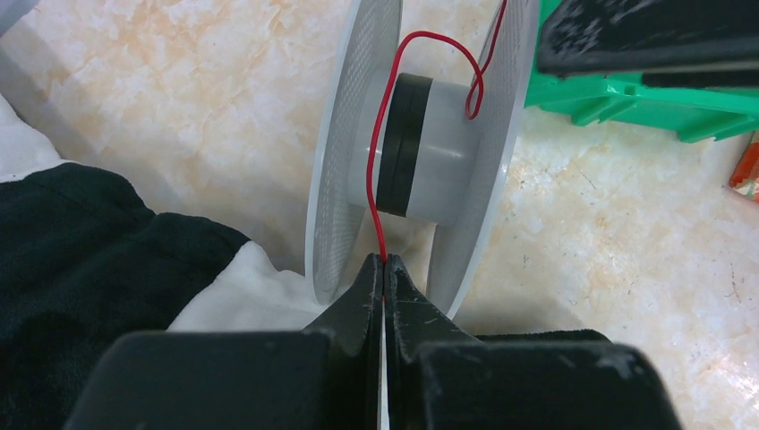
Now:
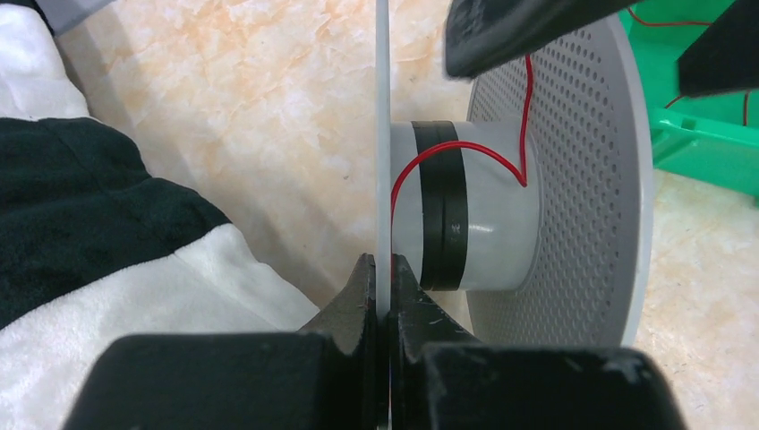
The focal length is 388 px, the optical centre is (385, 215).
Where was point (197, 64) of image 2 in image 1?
[149, 76]
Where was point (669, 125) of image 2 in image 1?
[614, 93]
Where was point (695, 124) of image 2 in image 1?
[635, 90]
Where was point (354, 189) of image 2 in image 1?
hidden
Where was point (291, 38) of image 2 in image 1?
[244, 35]
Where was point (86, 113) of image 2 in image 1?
[57, 155]
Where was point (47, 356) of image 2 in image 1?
hidden
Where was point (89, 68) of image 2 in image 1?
[22, 97]
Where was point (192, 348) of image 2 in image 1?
on the gripper
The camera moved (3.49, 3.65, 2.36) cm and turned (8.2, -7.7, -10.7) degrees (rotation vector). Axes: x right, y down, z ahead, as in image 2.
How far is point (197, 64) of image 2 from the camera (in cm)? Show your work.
Same point in image 1: (149, 76)
Lens distortion: small
With the camera's turn undone = (149, 76) rotated by (-8.2, 7.7, 10.7) degrees = (245, 110)
Parallax in x = 245 - 197 = 48 px
Pixels from centre = 245 - 385 = -140 px
Depth = (focal length · move right - pixels from centre · move ahead) / parallax = (388 · 3.49 - (-140) · 2.36) / 48 = (1354.12 - (-330.4)) / 48 = 1684.52 / 48 = 35.1 cm
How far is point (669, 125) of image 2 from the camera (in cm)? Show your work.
Same point in image 1: (614, 93)
Lens distortion: small
With the camera's turn undone = (614, 93) rotated by (-8.2, 7.7, 10.7) degrees = (698, 195)
Parallax in y = 195 - 125 = 70 px
Pixels from centre = 195 - 215 = -20 px
Depth = (focal length · move down - pixels from centre · move ahead) / parallax = (388 · 3.65 - (-20) · 2.36) / 70 = (1416.2 - (-47.2)) / 70 = 1463.4 / 70 = 20.9 cm
